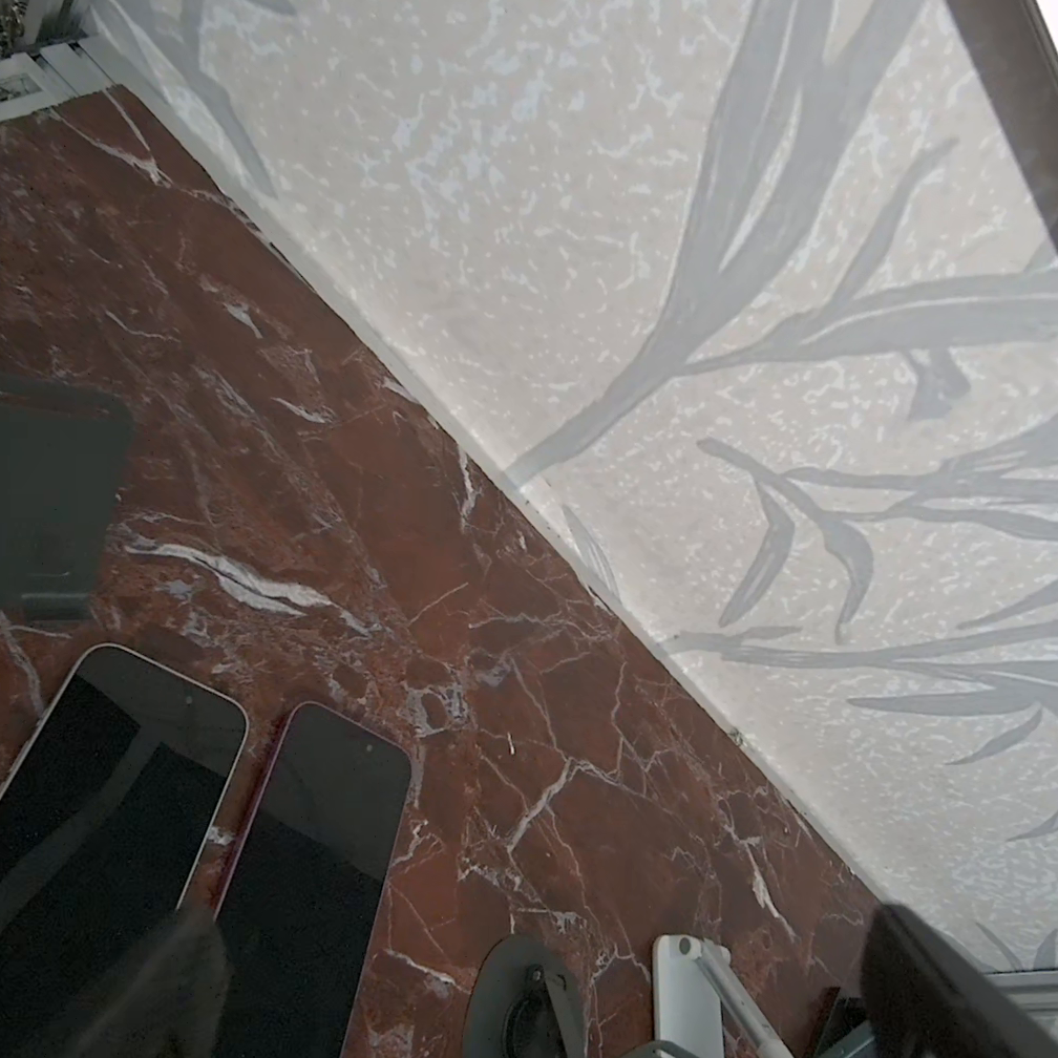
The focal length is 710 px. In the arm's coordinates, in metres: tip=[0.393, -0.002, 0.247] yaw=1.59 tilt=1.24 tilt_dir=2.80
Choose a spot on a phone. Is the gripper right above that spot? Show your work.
Phone: at (298, 908)
Going straight down, the gripper lands at: (6, 1041)
Gap right in the picture ≈ 0.089 m
Gap up in the picture ≈ 0.046 m
Picture right, in the arm's axes = (cos(yaw), sin(yaw)) = (cos(1.59), sin(1.59)) = (-0.019, 1.000)
Picture up, in the arm's axes = (-sin(yaw), cos(yaw)) = (-1.000, -0.019)
Move = gap right × picture right + gap up × picture up = 0.089 × (-0.019, 1.000) + 0.046 × (-1.000, -0.019) = (-0.048, 0.088) m
New position = tip + move = (0.393, -0.002) + (-0.048, 0.088) = (0.345, 0.086) m
Distance to move = √((-0.048)² + 0.088²) = 0.100 m
Lined up (within 0.02 m)? 0.100 ≥ 0.02, so no
